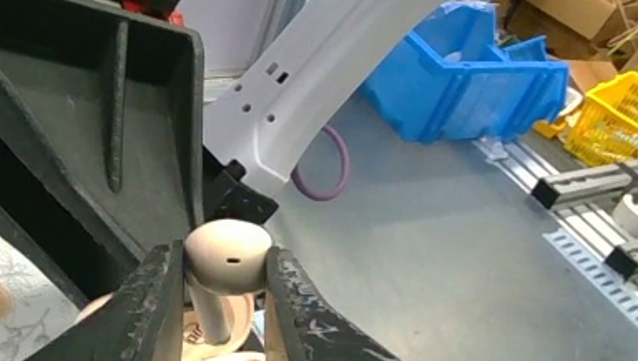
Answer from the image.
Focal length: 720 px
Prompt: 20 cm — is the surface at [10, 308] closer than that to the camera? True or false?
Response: False

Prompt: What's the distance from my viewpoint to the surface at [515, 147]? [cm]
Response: 94.0 cm

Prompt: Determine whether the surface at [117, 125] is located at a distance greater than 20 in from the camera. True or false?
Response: False

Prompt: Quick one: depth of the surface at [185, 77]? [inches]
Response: 7.8 in

